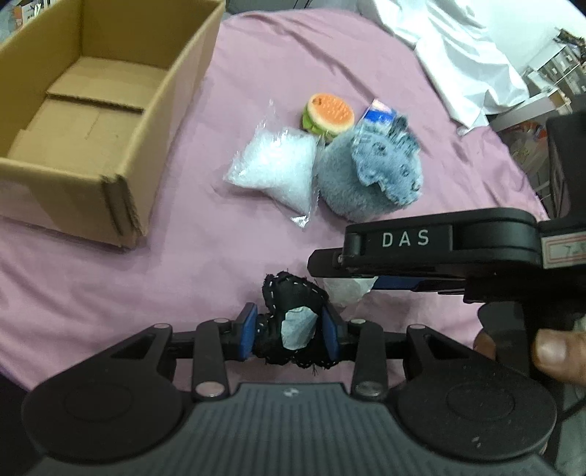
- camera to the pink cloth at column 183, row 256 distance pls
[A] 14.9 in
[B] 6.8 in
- [B] 6.8 in
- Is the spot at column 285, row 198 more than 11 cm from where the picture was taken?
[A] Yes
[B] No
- [A] Yes
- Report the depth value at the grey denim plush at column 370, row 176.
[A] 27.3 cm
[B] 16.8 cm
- [B] 16.8 cm
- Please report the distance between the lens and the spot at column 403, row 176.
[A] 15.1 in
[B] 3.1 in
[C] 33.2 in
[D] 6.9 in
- [D] 6.9 in
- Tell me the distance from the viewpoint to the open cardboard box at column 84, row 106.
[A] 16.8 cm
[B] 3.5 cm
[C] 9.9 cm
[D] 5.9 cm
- [A] 16.8 cm
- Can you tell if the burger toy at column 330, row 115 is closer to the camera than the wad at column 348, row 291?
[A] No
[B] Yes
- [A] No
